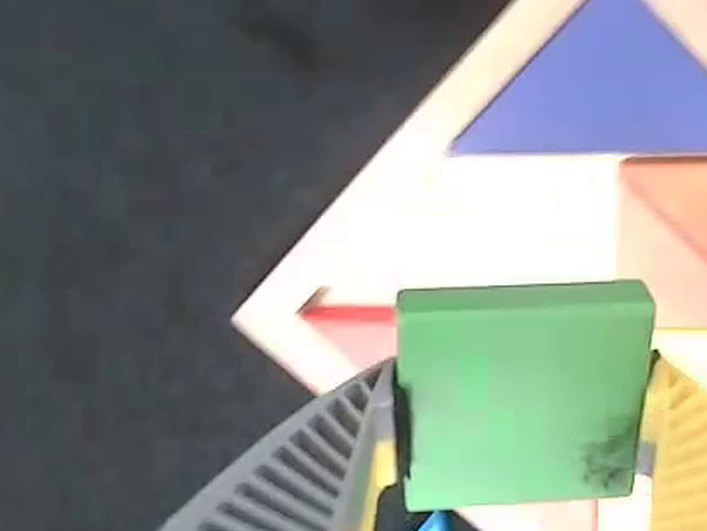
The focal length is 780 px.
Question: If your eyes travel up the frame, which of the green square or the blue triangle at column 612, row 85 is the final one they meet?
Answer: The blue triangle

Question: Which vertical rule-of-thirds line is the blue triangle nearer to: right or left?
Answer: Right

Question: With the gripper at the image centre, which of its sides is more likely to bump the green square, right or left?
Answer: Right

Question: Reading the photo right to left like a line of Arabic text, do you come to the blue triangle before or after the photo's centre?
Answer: Before

